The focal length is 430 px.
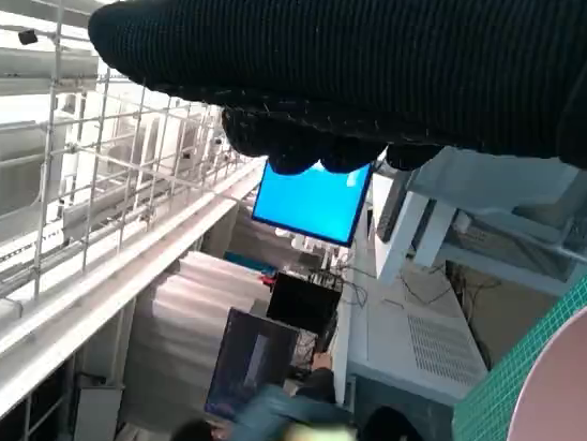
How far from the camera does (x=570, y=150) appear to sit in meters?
0.058

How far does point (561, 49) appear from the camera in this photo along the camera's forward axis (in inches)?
2.08

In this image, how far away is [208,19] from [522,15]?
0.150 feet

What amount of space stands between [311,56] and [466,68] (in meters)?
0.022

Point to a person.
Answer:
(265, 440)

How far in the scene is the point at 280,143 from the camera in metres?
0.109

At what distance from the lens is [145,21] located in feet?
0.244

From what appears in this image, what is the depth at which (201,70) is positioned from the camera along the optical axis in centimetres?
7.3

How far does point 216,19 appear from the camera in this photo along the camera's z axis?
68mm

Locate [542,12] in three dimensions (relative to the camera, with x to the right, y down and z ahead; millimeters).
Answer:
(31, -26, 53)

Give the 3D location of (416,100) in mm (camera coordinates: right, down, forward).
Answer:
(18, -18, 63)

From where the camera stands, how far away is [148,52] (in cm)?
7.5

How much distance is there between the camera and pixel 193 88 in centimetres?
7.6

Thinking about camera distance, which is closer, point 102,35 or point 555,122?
point 555,122
